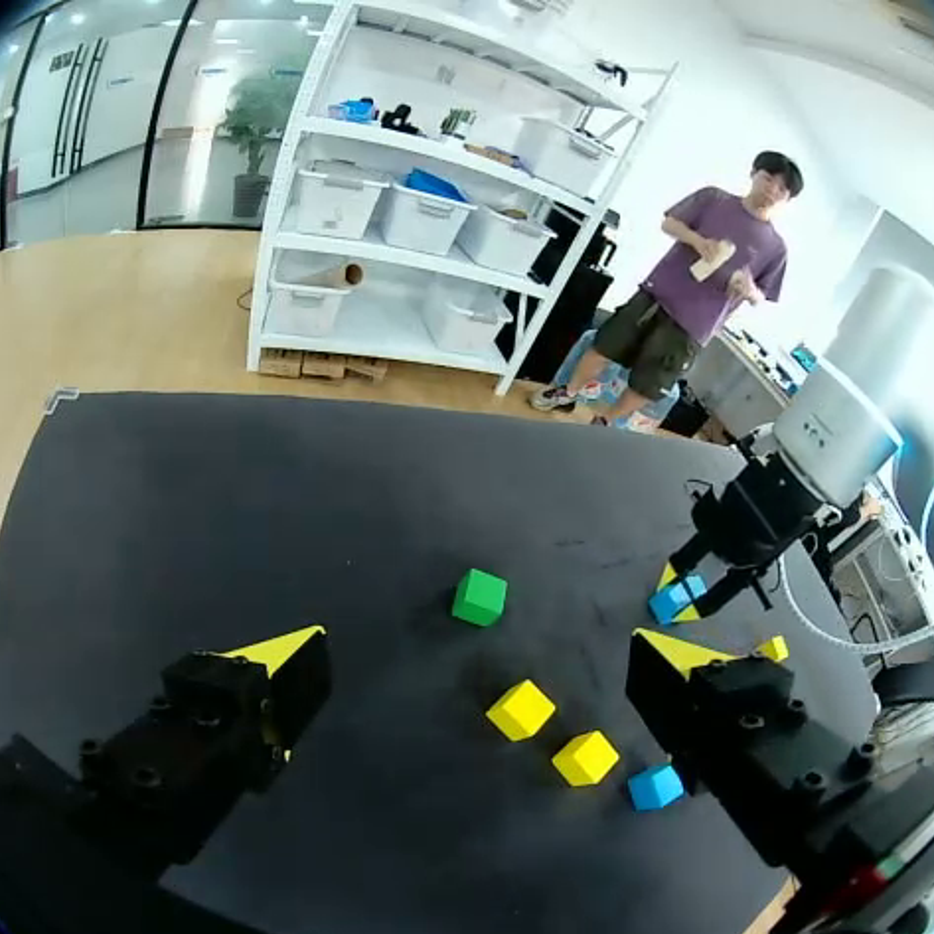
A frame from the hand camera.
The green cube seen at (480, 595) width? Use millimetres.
39 millimetres

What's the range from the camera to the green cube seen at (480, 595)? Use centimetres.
29 centimetres

